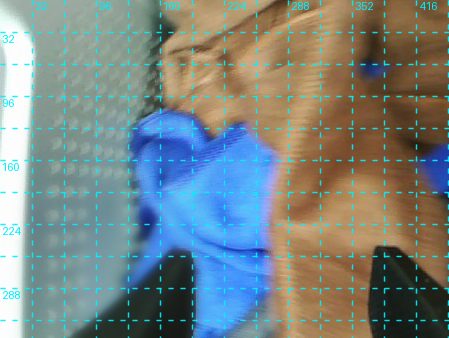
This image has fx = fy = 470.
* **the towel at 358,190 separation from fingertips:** 8.6 centimeters.
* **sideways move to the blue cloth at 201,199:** Left 3.9 centimeters.
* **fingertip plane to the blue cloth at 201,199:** 12.0 centimeters.
